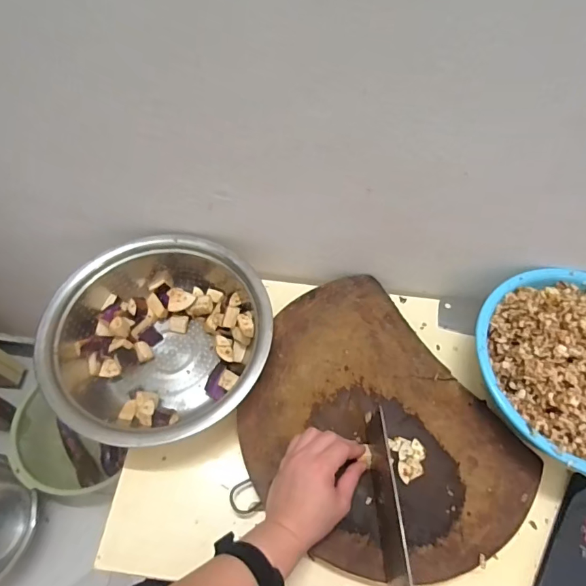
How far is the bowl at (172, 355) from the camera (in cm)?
56.9
